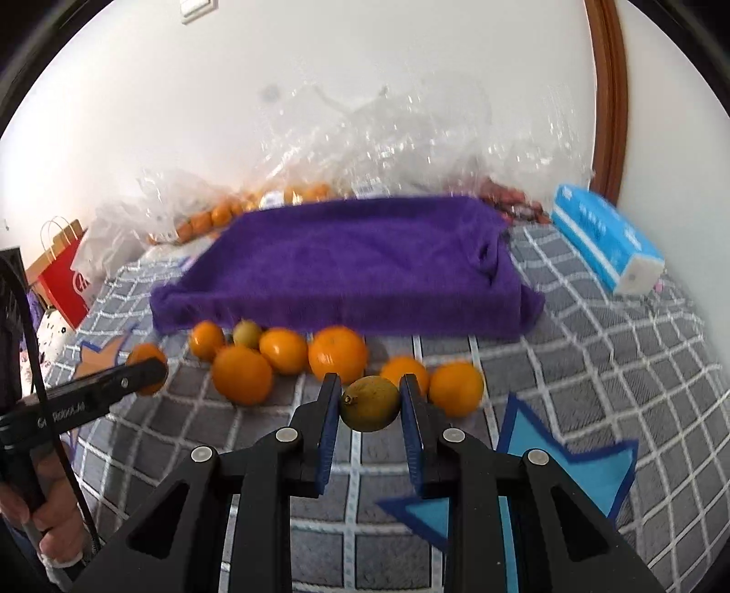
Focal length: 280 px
If you stretched a string from the point at (x=249, y=345) straight to the point at (x=229, y=330), how long would it be, in cm?
Answer:
5.2 cm
If you stretched a string from the point at (x=499, y=301) straight to the point at (x=156, y=190), how long would it be, in cm?
Answer:
48.2 cm
If you stretched a string from the point at (x=208, y=366) straight to the point at (x=479, y=318), how long would it be, in cm?
Answer:
22.3 cm
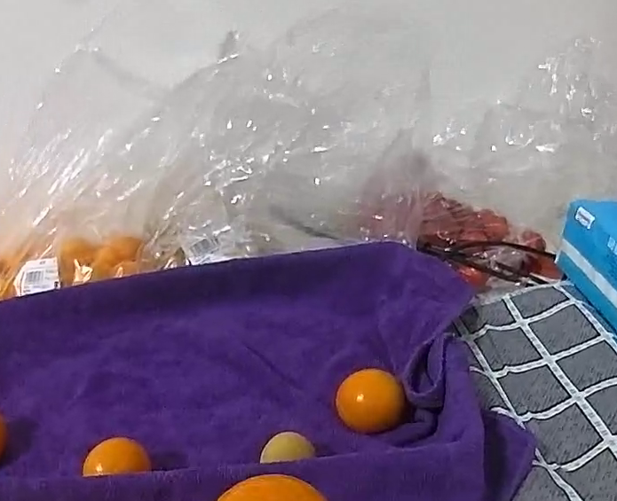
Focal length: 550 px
If you stretched a string from the point at (x=367, y=225) straight to the point at (x=7, y=144), how long would it be, in cm?
Answer:
36.8 cm
If you stretched a string from the point at (x=401, y=475) straight to the point at (x=146, y=469), how long would it be, in cm?
Answer:
11.8 cm
If you stretched a string from the point at (x=494, y=413) straight to the point at (x=330, y=232), how long would it be, in cm?
Answer:
19.9 cm
